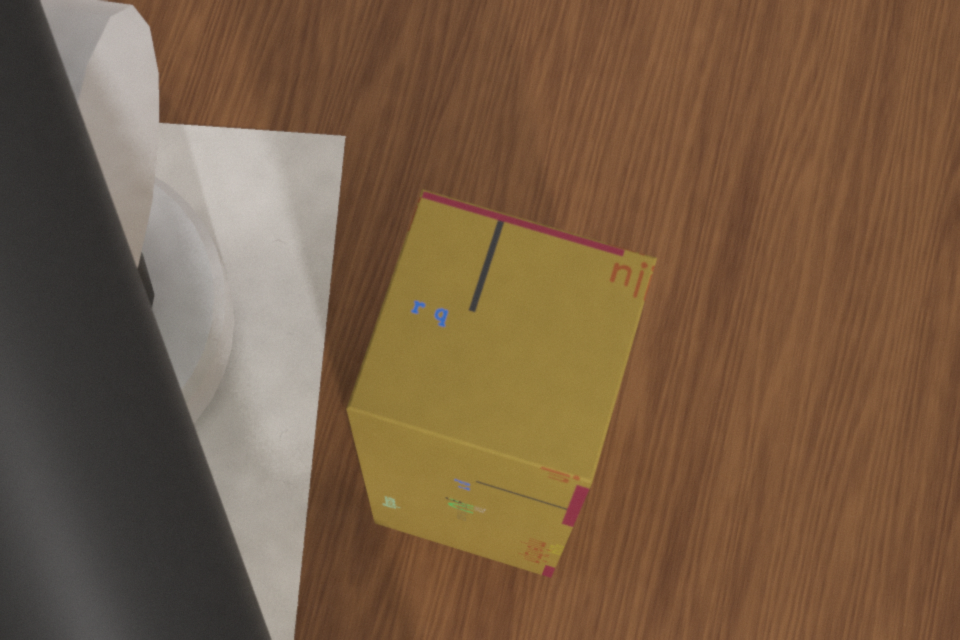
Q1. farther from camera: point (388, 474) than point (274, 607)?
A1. No

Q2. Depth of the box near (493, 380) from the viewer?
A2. 46 cm

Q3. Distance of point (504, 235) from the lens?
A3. 47 cm

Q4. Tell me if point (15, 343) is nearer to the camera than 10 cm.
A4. No

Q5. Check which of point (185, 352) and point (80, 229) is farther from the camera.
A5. Point (185, 352)

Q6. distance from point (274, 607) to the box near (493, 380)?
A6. 21 cm

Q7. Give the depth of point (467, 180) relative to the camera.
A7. 68 cm

